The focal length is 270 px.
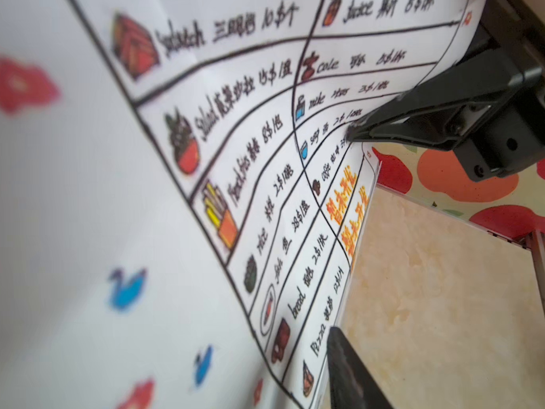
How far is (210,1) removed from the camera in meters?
0.061

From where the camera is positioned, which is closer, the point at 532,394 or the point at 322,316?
the point at 322,316

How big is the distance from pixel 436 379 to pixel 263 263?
448 mm

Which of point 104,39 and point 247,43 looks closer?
point 104,39

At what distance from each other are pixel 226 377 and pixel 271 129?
3.05 inches

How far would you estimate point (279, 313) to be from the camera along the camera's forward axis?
109mm

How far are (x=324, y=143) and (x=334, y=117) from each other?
14 millimetres

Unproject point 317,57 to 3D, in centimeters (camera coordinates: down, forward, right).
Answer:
(-4.9, 9.2, 1.6)

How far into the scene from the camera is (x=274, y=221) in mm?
106

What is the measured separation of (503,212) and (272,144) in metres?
0.714

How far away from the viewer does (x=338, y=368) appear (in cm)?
8.1

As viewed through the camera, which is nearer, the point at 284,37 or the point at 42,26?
the point at 42,26

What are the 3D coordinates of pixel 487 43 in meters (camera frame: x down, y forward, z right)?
(-0.075, 0.128, 0.108)

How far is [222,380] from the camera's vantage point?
79 millimetres

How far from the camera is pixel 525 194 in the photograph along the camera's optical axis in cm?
54.6

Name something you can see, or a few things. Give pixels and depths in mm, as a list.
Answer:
- sheet [228,121]: 75 mm

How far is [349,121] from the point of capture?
137 millimetres

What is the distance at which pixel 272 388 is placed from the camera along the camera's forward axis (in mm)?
104
